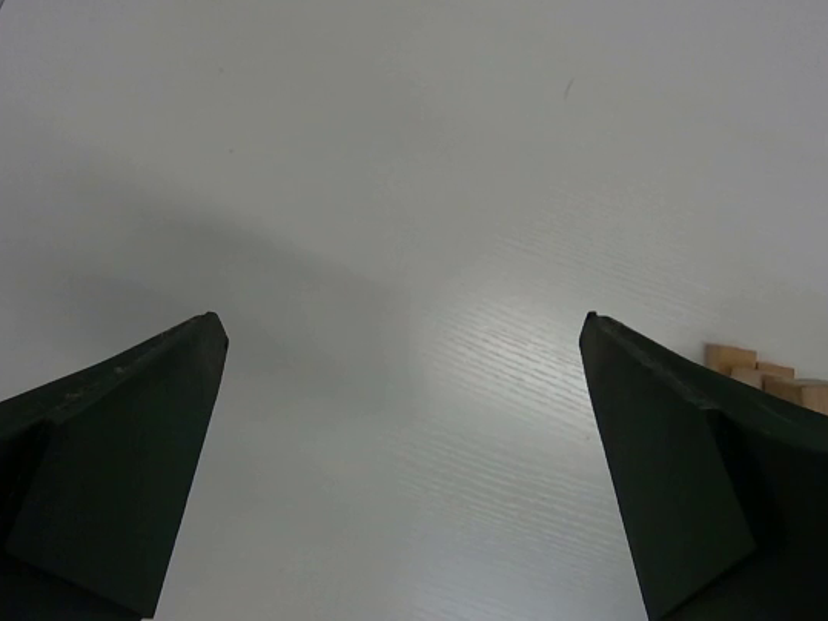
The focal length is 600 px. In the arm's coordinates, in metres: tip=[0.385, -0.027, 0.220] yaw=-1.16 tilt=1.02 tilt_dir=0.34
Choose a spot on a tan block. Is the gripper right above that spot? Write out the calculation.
Tan block: at (825, 397)
Going straight down, the gripper lands at: (372, 336)
Gap right in the picture: about 0.228 m
Gap up in the picture: about -0.034 m
Picture right, in the arm's axes = (cos(yaw), sin(yaw)) = (cos(-1.16), sin(-1.16)) = (0.399, -0.917)
Picture up, in the arm's axes = (-sin(yaw), cos(yaw)) = (0.917, 0.399)
Move = gap right * picture right + gap up * picture up = 0.228 * (0.399, -0.917) + (-0.034) * (0.917, 0.399) = (0.060, -0.223) m
New position = tip + move = (0.385, -0.027) + (0.060, -0.223) = (0.445, -0.250) m
Length of the move = sqrt(0.060^2 + (-0.223)^2) = 0.231 m
Lined up (within 0.02 m)? 0.231 >= 0.02, so no
